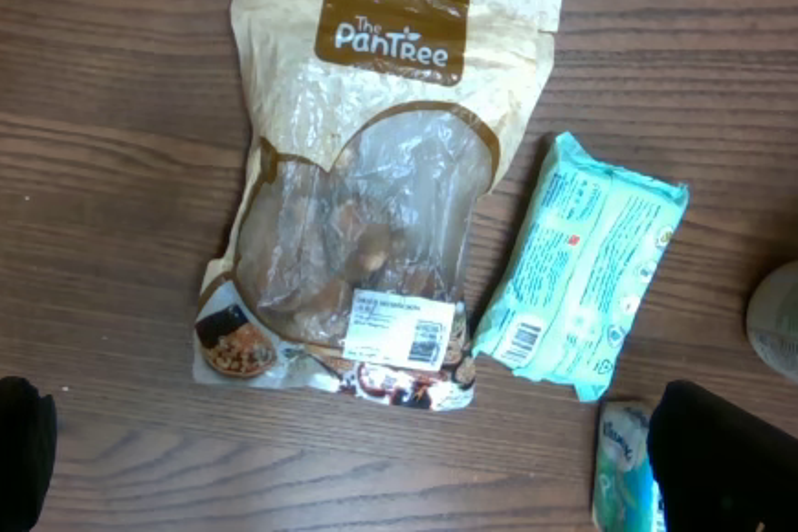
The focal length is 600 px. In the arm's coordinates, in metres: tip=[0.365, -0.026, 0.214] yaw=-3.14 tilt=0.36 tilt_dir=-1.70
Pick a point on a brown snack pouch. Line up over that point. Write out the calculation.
Brown snack pouch: at (397, 52)
Spot straight below the gripper: (312, 233)
Offset right in the picture ~ 0.038 m
Offset up in the picture ~ 0.085 m
Picture right, in the arm's axes = (cos(yaw), sin(yaw)) = (cos(-3.14), sin(-3.14)) = (-1.000, -0.002)
Picture up, in the arm's axes = (-sin(yaw), cos(yaw)) = (0.002, -1.000)
Move = offset right * picture right + offset up * picture up = 0.038 * (-1.000, -0.002) + 0.085 * (0.002, -1.000) = (-0.038, -0.085) m
Target = tip + move = (0.365, -0.026) + (-0.038, -0.085) = (0.327, -0.111) m
Distance to move = sqrt((-0.038)**2 + (-0.085)**2) = 0.093 m
Lined up before moving (within 0.02 m)? 0.093 >= 0.02, so no
